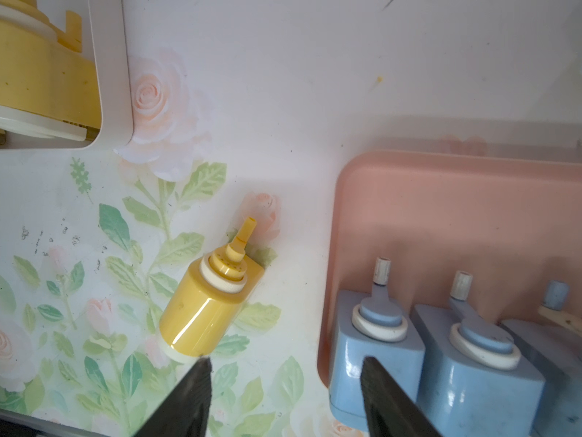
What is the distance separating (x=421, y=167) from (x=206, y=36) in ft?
0.698

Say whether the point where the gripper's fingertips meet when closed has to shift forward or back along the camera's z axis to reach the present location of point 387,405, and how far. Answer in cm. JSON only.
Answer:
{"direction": "back", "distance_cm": 2.4}

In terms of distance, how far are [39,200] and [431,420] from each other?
0.414 meters

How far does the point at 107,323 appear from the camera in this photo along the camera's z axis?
0.275m

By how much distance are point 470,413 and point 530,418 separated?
0.107 ft

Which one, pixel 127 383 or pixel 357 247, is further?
pixel 127 383

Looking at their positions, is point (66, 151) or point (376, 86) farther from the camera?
point (66, 151)

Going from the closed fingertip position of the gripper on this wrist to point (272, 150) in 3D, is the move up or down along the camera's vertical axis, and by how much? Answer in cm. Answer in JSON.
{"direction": "up", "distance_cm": 11.1}

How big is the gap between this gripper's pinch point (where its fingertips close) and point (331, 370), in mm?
93

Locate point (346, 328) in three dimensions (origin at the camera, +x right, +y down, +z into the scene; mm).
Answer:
(37, 69, 162)

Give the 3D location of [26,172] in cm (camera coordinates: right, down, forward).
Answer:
(-29.5, -4.8, 26.7)

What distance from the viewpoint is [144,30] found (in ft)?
0.747

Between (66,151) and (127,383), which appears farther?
(127,383)

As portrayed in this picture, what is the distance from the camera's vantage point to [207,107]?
0.228 m

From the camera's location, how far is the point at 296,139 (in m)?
0.219

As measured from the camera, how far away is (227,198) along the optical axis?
23.5 cm

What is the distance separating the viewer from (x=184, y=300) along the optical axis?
16.2 cm

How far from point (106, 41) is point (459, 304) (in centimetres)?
34.6

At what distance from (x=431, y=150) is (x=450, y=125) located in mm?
21

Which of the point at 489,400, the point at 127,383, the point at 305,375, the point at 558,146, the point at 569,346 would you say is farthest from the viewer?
the point at 127,383

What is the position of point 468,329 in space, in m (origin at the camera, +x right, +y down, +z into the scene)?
(0.112, 0.066, 0.155)

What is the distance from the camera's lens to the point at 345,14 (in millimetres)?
202

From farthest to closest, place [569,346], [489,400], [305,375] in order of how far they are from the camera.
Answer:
1. [305,375]
2. [569,346]
3. [489,400]

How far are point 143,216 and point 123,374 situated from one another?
184 millimetres

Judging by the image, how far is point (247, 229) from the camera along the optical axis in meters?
0.212

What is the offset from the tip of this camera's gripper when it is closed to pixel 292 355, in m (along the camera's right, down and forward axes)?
(0.003, 0.076, 0.152)

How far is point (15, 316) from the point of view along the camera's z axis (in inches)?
11.65
